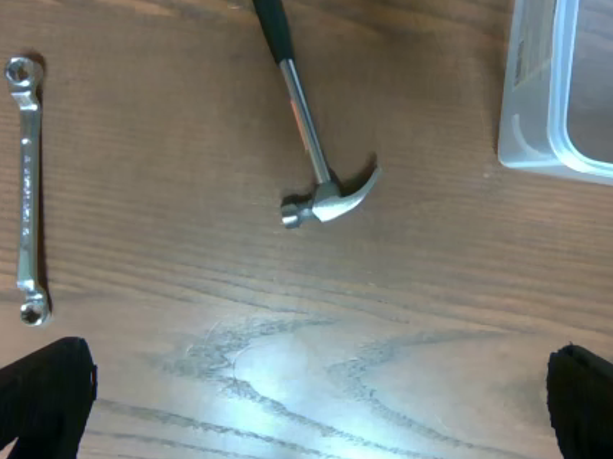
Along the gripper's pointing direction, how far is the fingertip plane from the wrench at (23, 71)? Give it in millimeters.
229 mm
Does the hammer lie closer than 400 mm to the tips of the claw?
yes
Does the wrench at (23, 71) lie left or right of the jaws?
left
